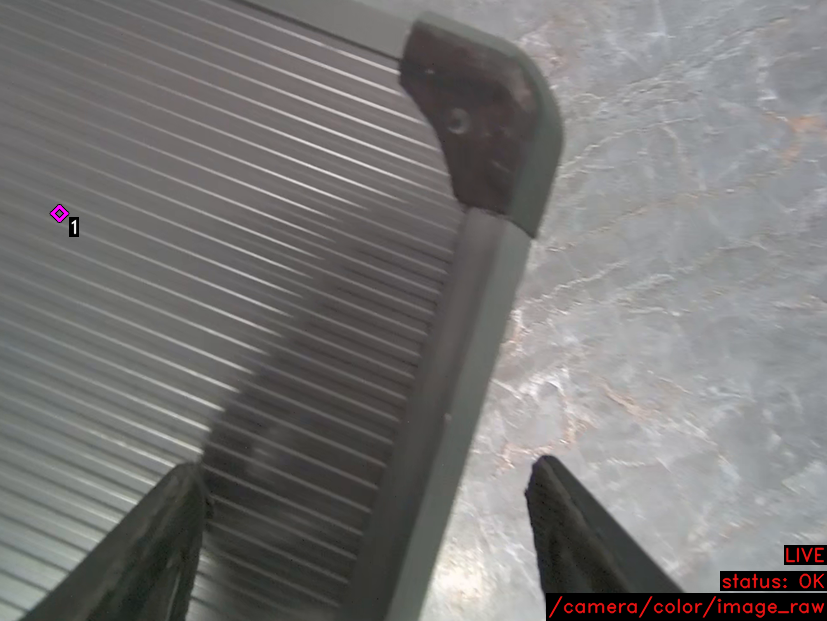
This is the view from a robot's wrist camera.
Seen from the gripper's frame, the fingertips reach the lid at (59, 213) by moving 0.08 m left, 0.05 m up and 0.04 m forward.
